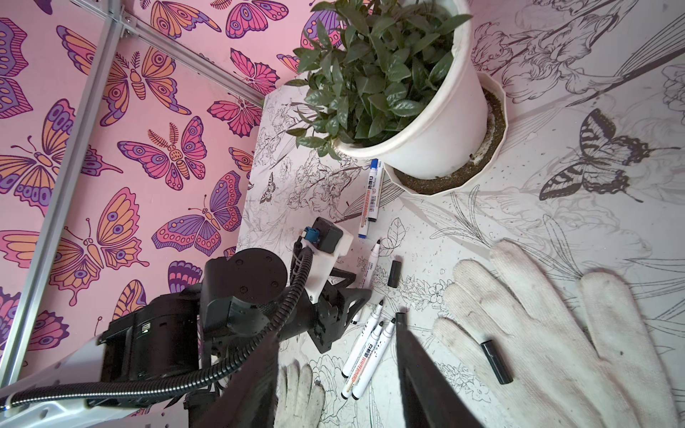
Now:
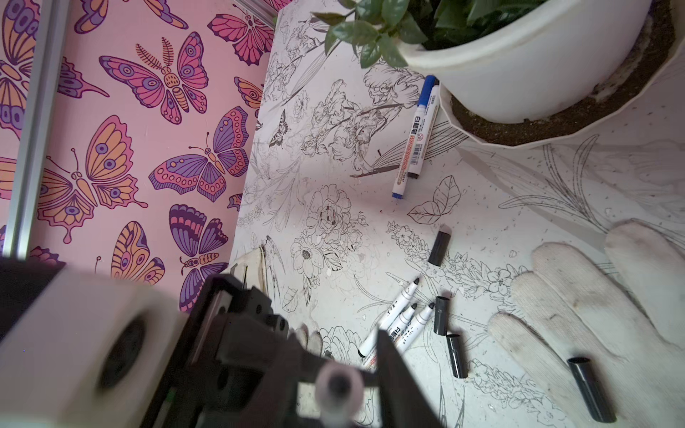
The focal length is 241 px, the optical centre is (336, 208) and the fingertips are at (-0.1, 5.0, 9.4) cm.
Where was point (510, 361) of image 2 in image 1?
[449, 355]
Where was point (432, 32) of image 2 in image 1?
[356, 139]
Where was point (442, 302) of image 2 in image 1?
[400, 316]
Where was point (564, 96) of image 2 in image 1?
[452, 162]
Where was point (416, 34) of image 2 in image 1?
[348, 138]
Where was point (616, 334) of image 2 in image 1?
[505, 318]
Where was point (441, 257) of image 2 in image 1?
[397, 281]
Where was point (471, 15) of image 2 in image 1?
[369, 135]
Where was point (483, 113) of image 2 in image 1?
[410, 173]
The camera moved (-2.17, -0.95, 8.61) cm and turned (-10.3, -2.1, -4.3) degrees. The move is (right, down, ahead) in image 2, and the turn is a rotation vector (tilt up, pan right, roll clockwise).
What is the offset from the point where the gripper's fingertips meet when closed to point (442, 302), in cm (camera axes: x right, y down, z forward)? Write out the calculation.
In image 1: (400, 316)
Lens distortion: small
Corrected for the turn = (400, 316) rotated by (10.3, 2.1, 4.3) degrees = (399, 273)
Parallax in x = 399 - 442 = -43 px
Pixels from centre = 399 - 336 = 63 px
Depth = (focal length * move right - pixels from centre * move ahead) / parallax = (241 * (-2.17) - 63 * 8.61) / (-43) = (-522.97 - 542.43) / (-43) = -1065.4 / (-43) = 24.8 cm
Right of the camera ~ 10.9 cm
Down from the camera ~ 9.1 cm
Offset = (right, down, depth) - fingertips = (10.9, 9.1, 24.8) - (-0.1, 5.0, 9.4) = (11.0, 4.1, 15.4) cm
Between the fingers? no
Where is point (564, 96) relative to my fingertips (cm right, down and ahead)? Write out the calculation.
In image 1: (452, 162)
Lens distortion: small
Corrected for the turn = (452, 162) rotated by (10.3, 2.1, 4.3) degrees = (474, 124)
Parallax in x = 474 - 564 = -90 px
Pixels from centre = 474 - 336 = 138 px
Depth = (focal length * move right - pixels from centre * move ahead) / parallax = (241 * (-2.17) - 138 * 8.61) / (-90) = (-522.97 - 1188.18) / (-90) = -1711.15 / (-90) = 19.0 cm
Right of the camera ~ 18.0 cm
Down from the camera ~ -8.3 cm
Offset = (right, down, depth) - fingertips = (18.0, -8.3, 19.0) - (-0.1, 5.0, 9.4) = (18.1, -13.3, 9.6) cm
Between the fingers? no
